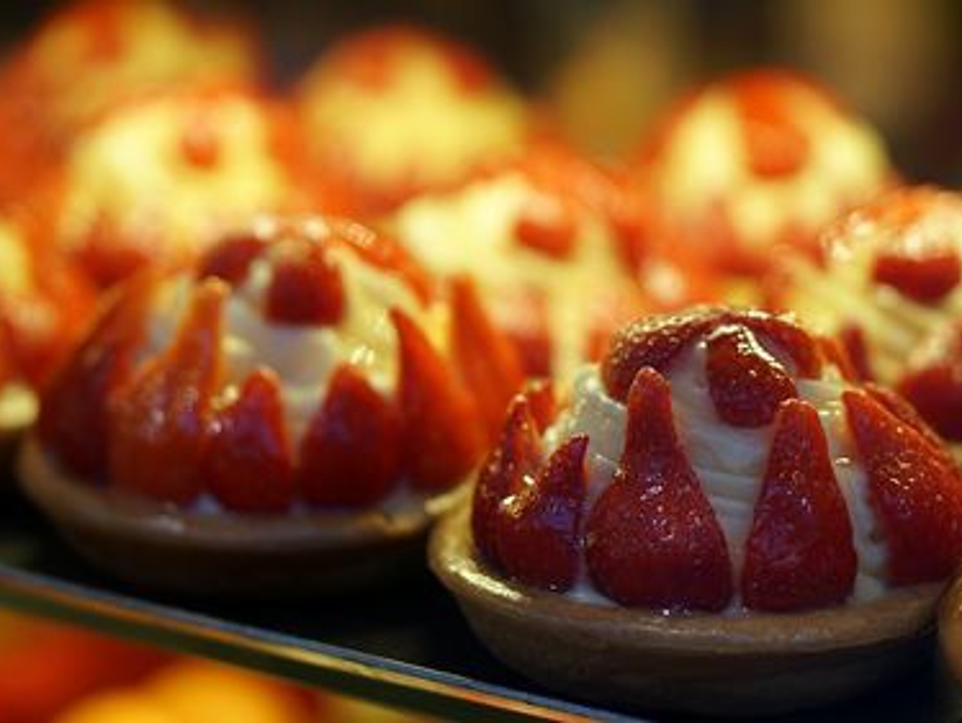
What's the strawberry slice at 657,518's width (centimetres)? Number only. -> 2.0
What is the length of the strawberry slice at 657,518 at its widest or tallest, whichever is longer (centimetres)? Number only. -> 3.9
